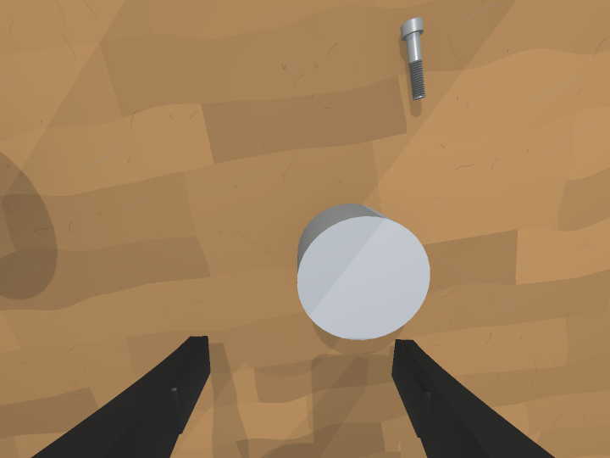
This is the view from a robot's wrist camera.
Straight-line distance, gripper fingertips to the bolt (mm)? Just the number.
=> 106
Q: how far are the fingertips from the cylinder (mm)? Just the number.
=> 44
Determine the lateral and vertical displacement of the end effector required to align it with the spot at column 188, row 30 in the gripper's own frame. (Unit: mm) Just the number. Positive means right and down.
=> [-34, -108]
